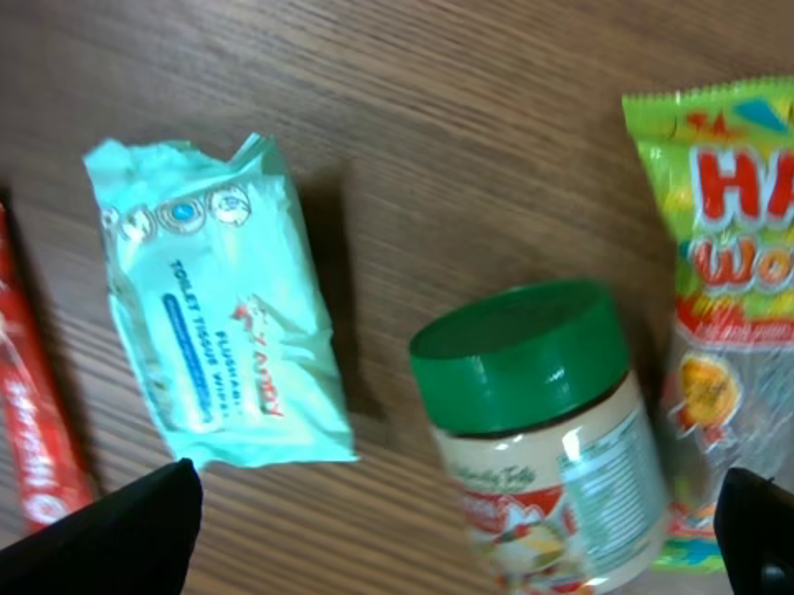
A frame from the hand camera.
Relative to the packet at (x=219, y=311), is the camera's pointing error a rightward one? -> yes
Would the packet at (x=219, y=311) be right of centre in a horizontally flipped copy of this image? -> yes
